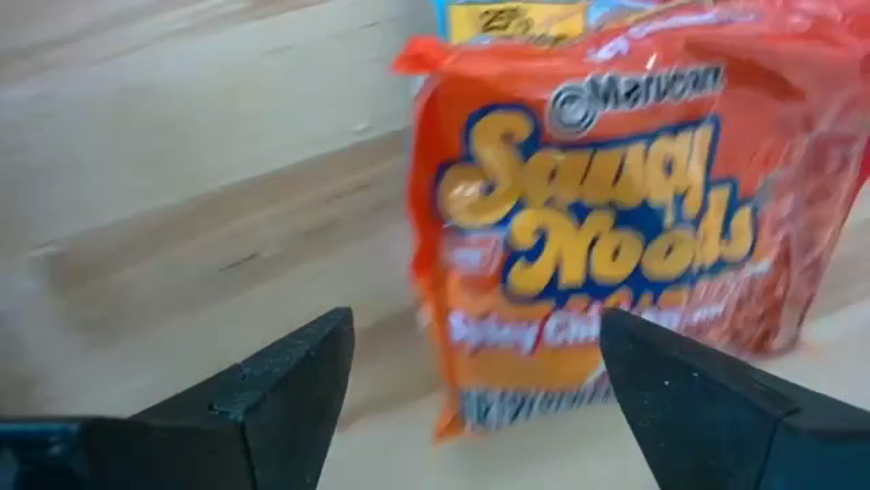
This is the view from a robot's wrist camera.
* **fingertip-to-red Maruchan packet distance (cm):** 5.4
